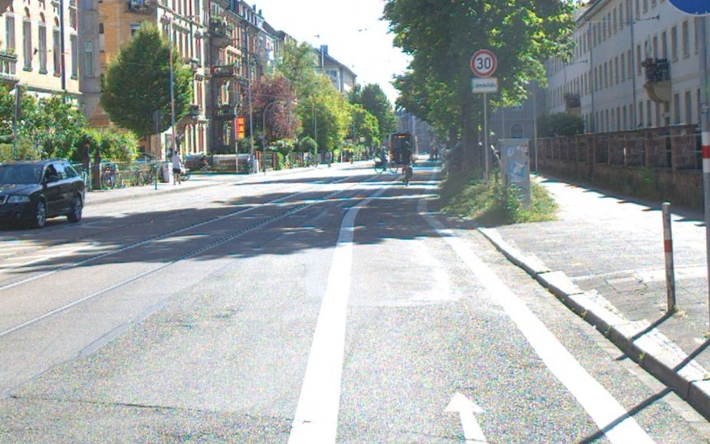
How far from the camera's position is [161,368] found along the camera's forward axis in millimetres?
9202

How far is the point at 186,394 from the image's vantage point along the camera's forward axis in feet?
26.8

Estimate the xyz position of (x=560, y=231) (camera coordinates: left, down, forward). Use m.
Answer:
(-3.38, 0.15, 20.81)

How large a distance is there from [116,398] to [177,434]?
1.25 metres

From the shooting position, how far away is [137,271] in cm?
1669

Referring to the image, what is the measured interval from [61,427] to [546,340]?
4688 mm

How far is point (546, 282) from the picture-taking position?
14.9 metres

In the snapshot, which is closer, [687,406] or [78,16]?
[687,406]

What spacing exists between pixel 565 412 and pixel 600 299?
496cm

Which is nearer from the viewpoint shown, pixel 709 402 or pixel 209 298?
pixel 709 402

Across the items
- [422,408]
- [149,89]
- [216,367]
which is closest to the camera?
[422,408]

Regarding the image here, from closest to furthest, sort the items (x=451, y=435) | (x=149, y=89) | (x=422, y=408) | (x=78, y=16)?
(x=451, y=435) → (x=422, y=408) → (x=78, y=16) → (x=149, y=89)

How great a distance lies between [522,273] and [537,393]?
7675 millimetres

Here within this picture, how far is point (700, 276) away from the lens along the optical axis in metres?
13.1

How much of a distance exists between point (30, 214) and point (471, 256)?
12.9 meters

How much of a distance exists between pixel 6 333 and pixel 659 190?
20854 mm

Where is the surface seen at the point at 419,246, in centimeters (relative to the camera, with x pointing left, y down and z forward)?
(-96, 36, 1902)

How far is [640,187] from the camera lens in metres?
32.1

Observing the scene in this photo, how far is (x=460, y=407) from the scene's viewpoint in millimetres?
7767

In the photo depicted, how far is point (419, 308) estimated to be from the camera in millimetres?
12285

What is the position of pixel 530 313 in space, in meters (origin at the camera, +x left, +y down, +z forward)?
(-1.68, 0.83, 12.19)

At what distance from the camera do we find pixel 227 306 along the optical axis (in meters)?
12.5
